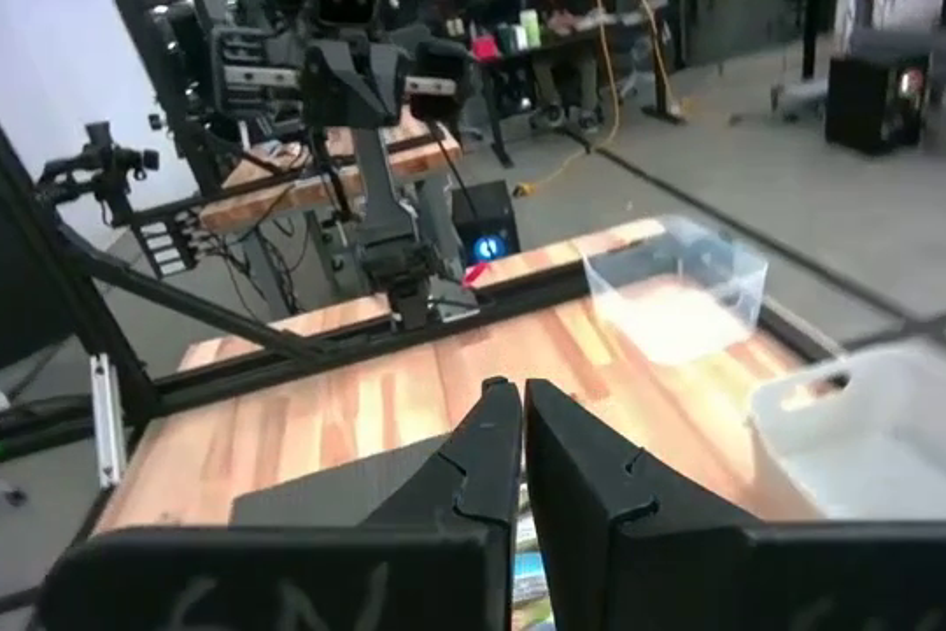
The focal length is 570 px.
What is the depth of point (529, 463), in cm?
9.5
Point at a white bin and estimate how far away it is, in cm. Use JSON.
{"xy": [657, 300], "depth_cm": 72.0}
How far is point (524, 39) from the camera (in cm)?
410.0
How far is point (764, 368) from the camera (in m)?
0.565
